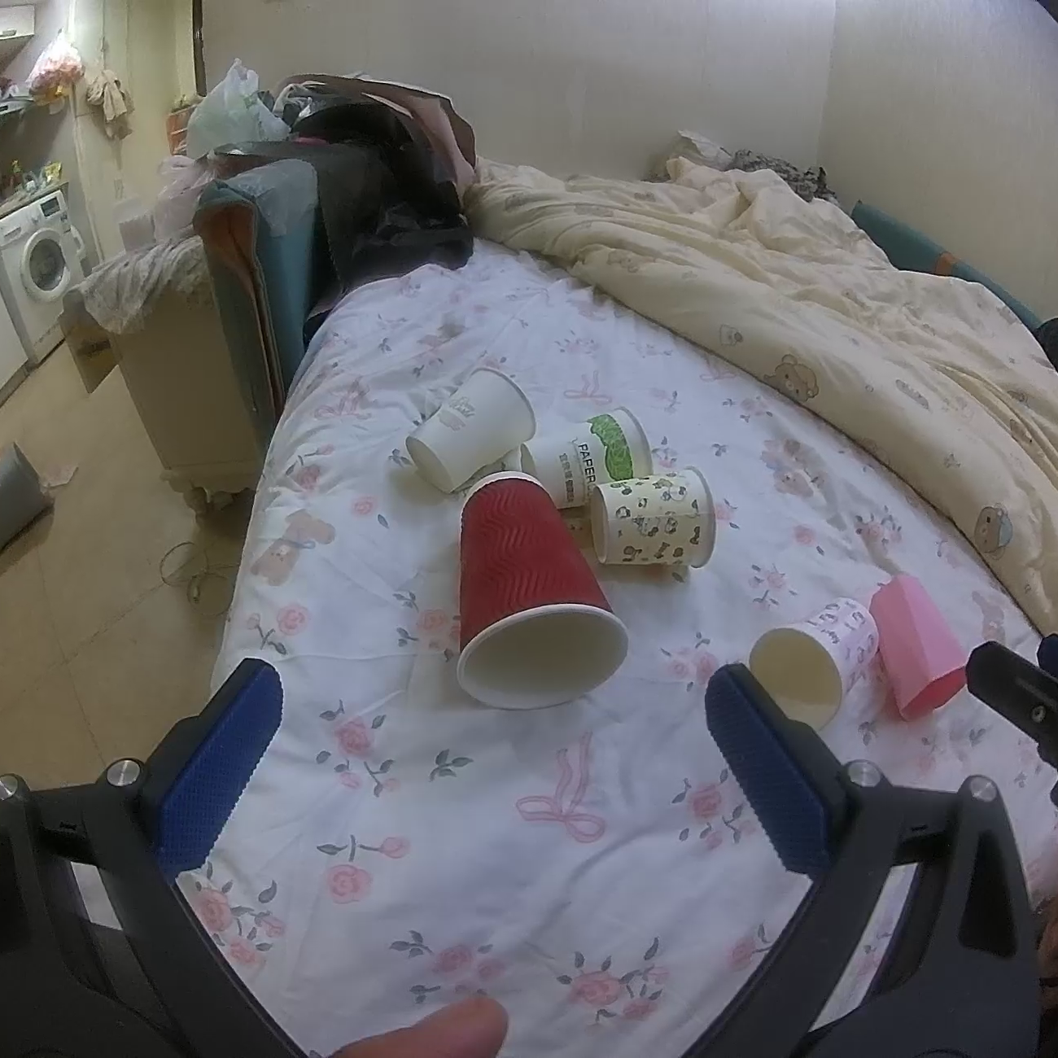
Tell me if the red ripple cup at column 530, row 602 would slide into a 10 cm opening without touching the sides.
Yes

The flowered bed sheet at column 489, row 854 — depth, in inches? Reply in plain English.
The flowered bed sheet at column 489, row 854 appears at a camera distance of 8.1 in.

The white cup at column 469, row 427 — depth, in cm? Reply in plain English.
Along the camera's viewing axis, the white cup at column 469, row 427 is 35.5 cm out.

